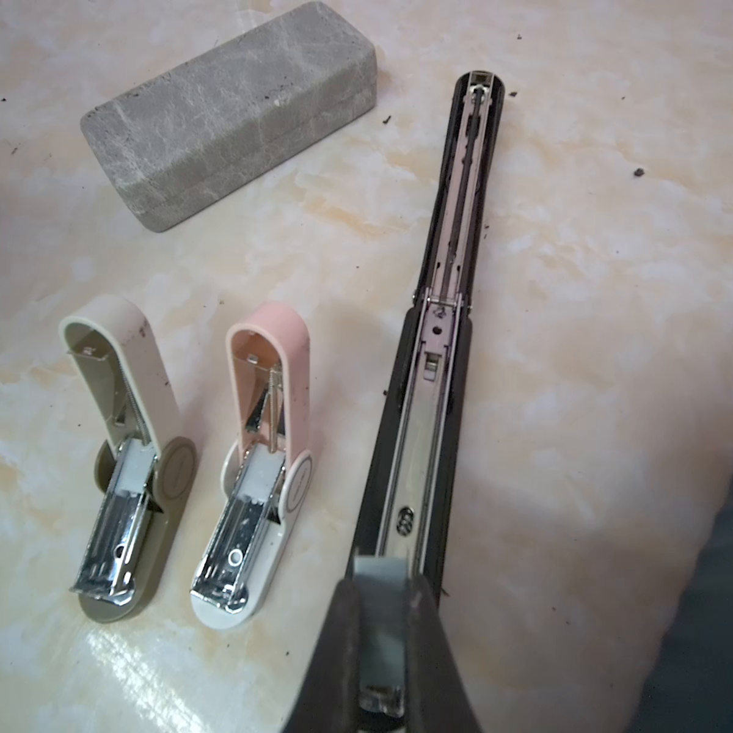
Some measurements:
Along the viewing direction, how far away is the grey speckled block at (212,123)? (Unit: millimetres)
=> 213 millimetres
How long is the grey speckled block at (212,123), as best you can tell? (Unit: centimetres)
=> 15.7 centimetres
